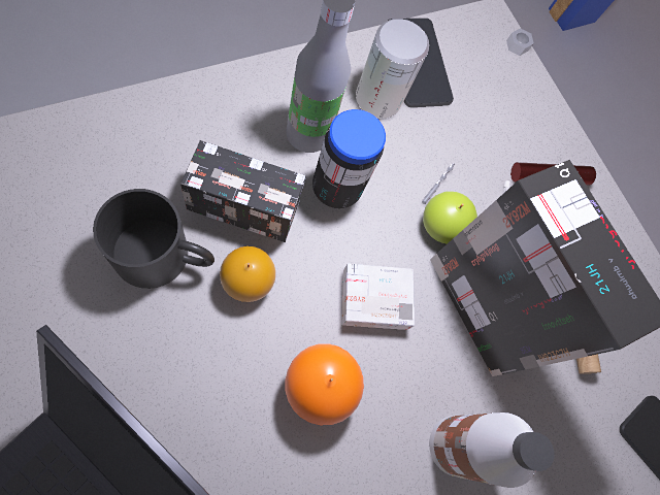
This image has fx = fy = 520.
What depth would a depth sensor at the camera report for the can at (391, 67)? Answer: 621 millimeters
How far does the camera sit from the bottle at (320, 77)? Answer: 549 millimeters
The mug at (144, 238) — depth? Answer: 610 millimeters
